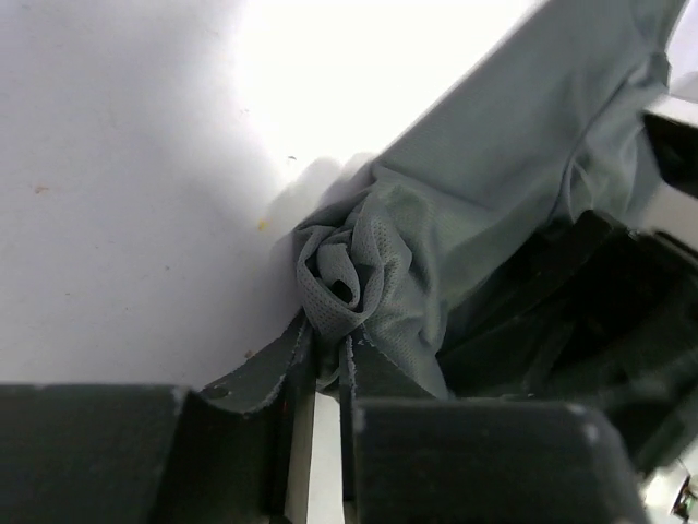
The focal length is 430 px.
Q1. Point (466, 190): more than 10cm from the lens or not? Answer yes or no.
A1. Yes.

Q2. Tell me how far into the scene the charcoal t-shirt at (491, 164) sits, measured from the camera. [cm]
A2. About 18.9cm.

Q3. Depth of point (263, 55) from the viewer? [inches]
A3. About 4.4in.

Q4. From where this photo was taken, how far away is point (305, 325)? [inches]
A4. About 4.8in.

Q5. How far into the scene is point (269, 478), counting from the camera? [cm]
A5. About 6.6cm.

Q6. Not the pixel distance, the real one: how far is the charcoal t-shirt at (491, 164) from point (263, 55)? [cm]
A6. About 11.5cm.

